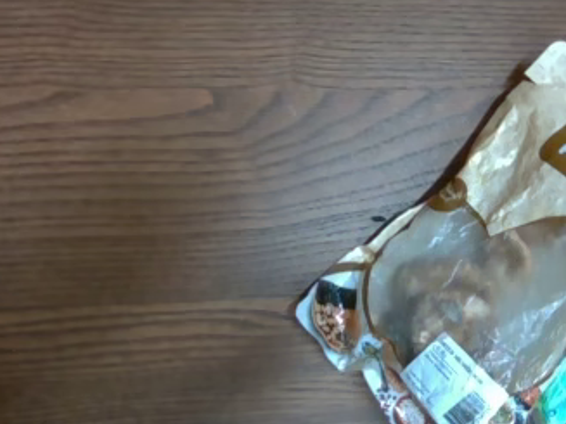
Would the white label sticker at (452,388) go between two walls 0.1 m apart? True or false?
True

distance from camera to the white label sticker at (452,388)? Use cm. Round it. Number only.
29

